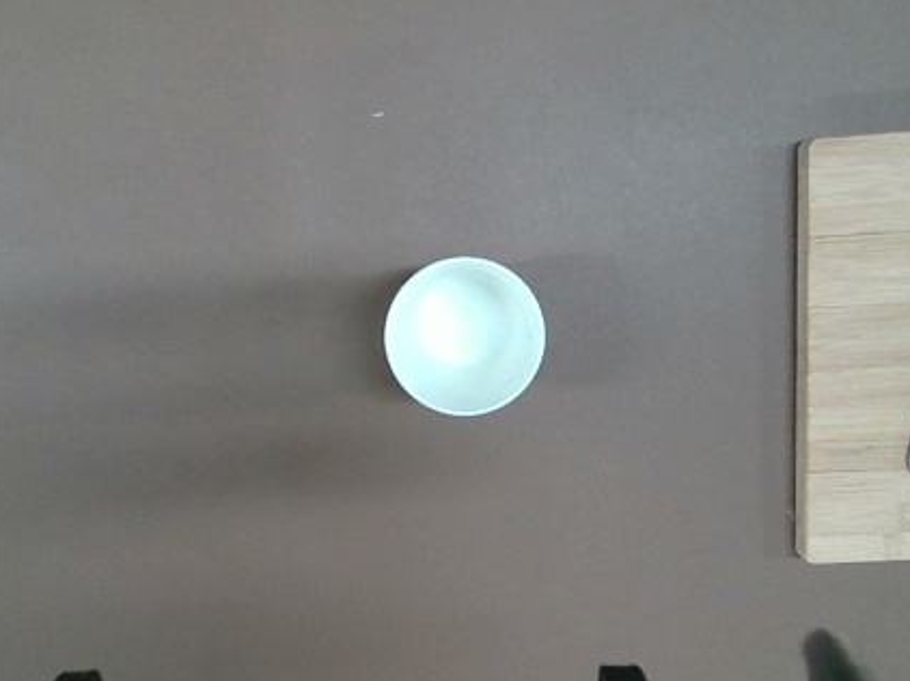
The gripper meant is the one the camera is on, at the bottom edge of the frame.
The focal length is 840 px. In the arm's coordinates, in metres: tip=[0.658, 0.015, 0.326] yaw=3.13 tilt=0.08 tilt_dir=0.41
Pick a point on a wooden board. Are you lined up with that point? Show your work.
Wooden board: at (883, 199)
Where the gripper would land: (423, 395)
Offset right in the picture ≈ 0.246 m
Offset up in the picture ≈ 0.107 m
Picture right, in the arm's axes = (cos(yaw), sin(yaw)) = (cos(3.13), sin(3.13)) = (-1.000, 0.012)
Picture up, in the arm's axes = (-sin(yaw), cos(yaw)) = (-0.012, -1.000)
Move = offset right · picture right + offset up · picture up = 0.246 · (-1.000, 0.012) + 0.107 · (-0.012, -1.000) = (-0.247, -0.104) m
Goal = tip + move = (0.658, 0.015) + (-0.247, -0.104) = (0.411, -0.089) m
Length of the move = √((-0.247)² + (-0.104)²) = 0.268 m
Lined up (within 0.02 m)? 0.268 ≥ 0.02, so no
